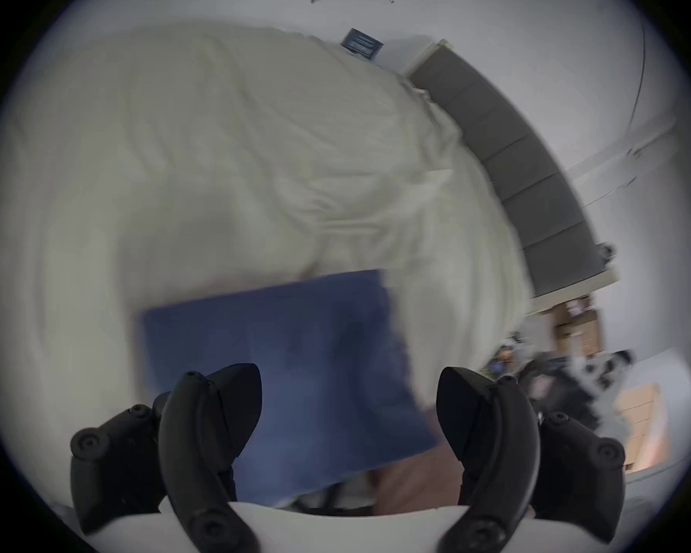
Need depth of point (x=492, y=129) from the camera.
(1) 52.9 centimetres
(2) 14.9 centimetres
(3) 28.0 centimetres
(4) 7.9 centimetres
(1)
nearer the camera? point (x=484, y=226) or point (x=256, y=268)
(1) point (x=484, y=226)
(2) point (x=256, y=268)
(2)
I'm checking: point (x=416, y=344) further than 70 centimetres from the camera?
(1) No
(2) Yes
(1)
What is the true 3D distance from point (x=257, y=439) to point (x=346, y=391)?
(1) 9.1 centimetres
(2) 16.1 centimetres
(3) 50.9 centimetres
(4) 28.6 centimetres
(1)
